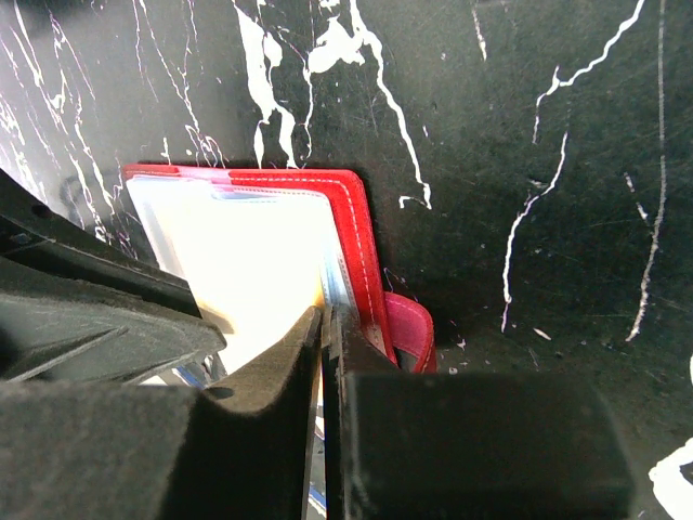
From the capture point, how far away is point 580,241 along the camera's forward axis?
90 mm

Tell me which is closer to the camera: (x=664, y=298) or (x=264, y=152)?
(x=664, y=298)

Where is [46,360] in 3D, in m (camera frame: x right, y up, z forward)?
(-0.108, -0.034, 0.151)

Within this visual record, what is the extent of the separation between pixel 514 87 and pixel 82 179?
11.50 inches

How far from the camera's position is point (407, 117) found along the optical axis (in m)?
0.103

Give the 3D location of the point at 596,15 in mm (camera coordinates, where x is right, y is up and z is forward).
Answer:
(42, 42, 71)

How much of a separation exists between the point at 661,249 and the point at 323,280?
0.092 m

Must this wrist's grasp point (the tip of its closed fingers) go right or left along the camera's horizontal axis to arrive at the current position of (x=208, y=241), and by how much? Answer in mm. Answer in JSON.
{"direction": "left", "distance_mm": 50}

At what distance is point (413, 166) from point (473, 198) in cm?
1.8

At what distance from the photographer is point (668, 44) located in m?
0.067

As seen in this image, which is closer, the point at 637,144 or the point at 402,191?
the point at 637,144

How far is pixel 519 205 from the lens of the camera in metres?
0.095

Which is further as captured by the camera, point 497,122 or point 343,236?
point 343,236

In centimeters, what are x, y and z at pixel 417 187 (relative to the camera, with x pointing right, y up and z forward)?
(1.8, 2.0, 11.1)

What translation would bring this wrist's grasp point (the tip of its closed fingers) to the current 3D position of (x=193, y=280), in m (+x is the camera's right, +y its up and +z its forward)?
(-0.066, 0.009, 0.054)

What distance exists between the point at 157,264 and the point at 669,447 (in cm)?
26.0

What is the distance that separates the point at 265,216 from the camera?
14.5cm

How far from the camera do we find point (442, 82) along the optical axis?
0.308ft

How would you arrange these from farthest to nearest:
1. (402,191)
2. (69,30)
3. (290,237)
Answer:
(69,30) > (290,237) > (402,191)

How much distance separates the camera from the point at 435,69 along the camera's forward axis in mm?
93

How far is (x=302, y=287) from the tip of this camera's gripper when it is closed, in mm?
12

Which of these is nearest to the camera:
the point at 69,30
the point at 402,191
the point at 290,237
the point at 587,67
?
the point at 587,67

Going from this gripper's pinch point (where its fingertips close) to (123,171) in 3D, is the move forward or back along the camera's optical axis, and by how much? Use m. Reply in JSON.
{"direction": "forward", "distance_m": 0.082}

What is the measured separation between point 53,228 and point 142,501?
164 mm

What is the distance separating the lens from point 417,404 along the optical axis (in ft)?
0.107

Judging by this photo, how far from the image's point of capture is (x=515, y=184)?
94mm
